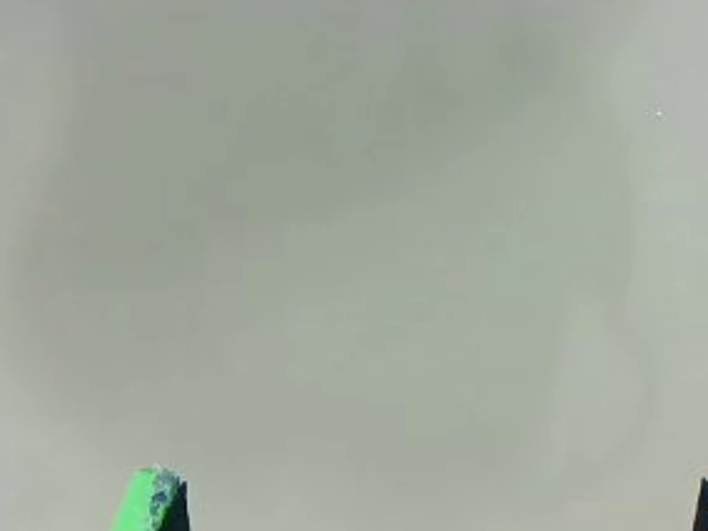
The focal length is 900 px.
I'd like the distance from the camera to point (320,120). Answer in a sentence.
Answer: In this image, the depth of point (320,120) is roughly 35.9 centimetres.
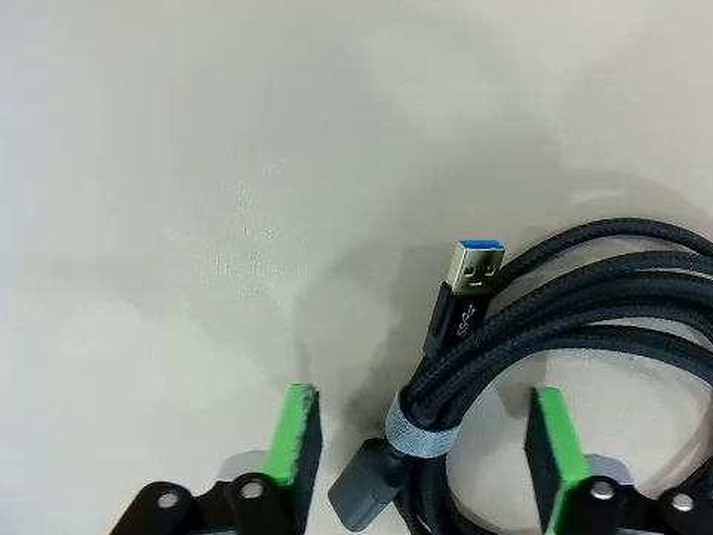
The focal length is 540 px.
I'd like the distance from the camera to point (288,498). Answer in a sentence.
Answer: In this image, the depth of point (288,498) is roughly 10.0 centimetres.
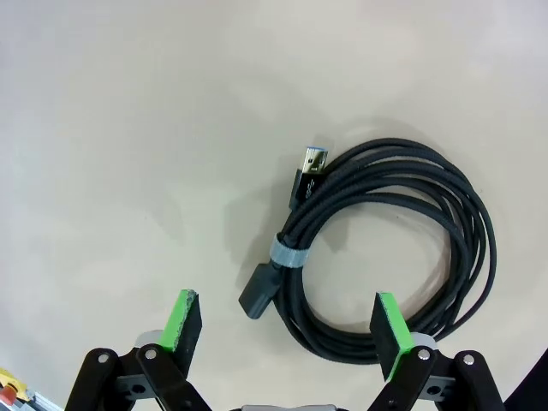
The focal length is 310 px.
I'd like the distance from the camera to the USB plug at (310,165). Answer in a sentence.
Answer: In this image, the depth of the USB plug at (310,165) is roughly 15.0 centimetres.
